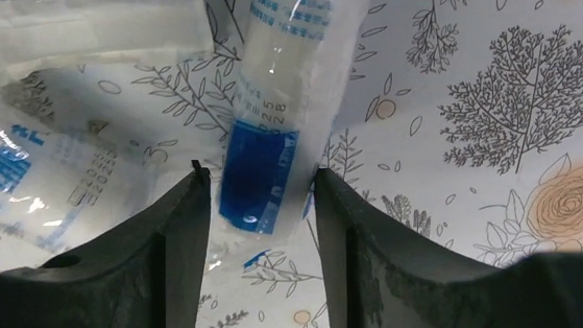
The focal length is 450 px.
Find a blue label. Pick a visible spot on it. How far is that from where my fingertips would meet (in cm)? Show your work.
Where the fingertips would meet: pixel (261, 178), depth ≈ 14.9 cm
Blue label: pixel (261, 151), depth ≈ 13.8 cm
Forward = object depth - fingertip depth = 13.8 - 14.9 = -1.1 cm
Right of the fingertips ≈ 0.0 cm
Down from the fingertips ≈ -1.0 cm
Total distance = √(forward² + right² + down²) = √((-1.1)² + 0.0² + (-1.0)²) = 1.5 cm
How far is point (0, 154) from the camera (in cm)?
12.5
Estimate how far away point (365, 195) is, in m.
0.179
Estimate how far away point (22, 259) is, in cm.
17.8
